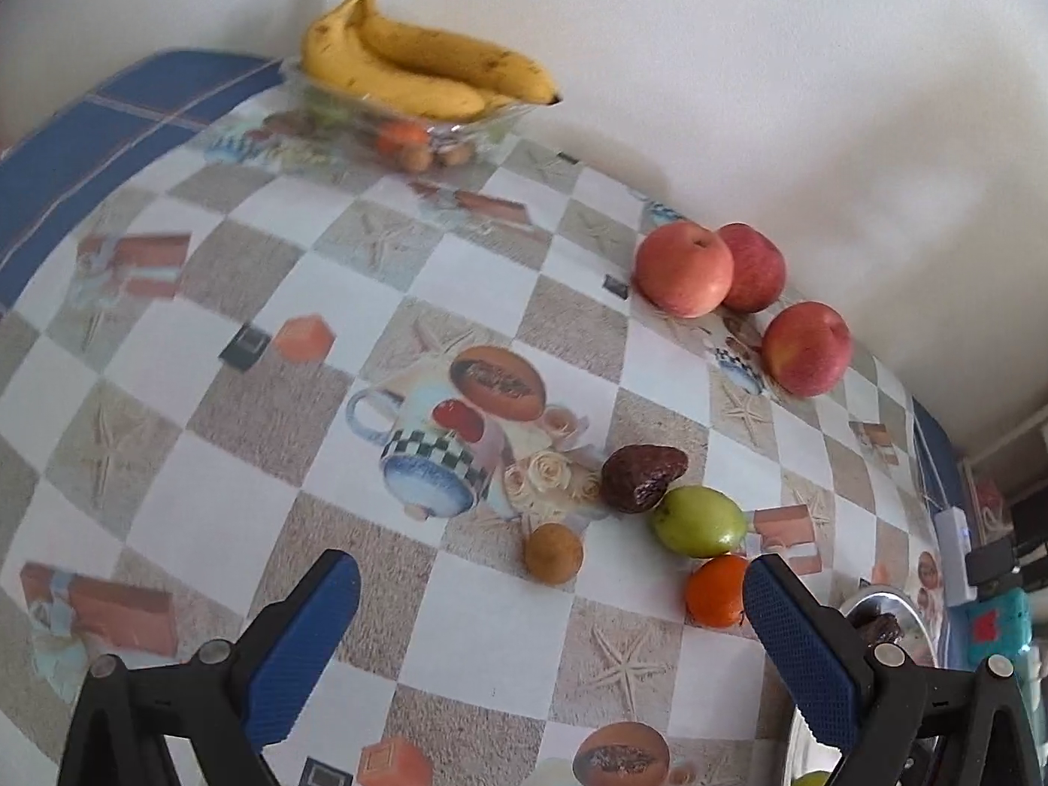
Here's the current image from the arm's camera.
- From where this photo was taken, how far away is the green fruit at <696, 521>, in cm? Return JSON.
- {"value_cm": 21.5}
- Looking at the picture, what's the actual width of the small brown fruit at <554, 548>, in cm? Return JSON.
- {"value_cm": 2.6}
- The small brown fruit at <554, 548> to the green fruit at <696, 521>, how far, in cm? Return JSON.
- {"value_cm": 7.3}
